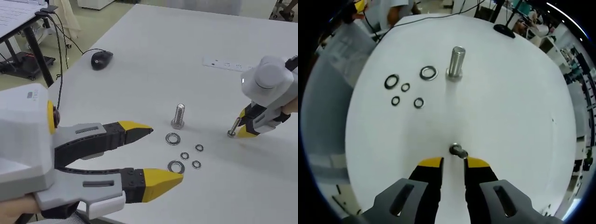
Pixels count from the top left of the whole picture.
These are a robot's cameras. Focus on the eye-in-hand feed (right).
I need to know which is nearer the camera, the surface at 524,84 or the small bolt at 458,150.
The small bolt at 458,150.
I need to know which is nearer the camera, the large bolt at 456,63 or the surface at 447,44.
The large bolt at 456,63.
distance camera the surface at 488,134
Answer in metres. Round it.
Around 0.16 m.
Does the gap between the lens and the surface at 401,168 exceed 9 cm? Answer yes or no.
Yes.
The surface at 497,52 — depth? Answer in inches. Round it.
Around 9 in.
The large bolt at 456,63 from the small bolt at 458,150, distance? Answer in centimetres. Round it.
Around 13 cm.
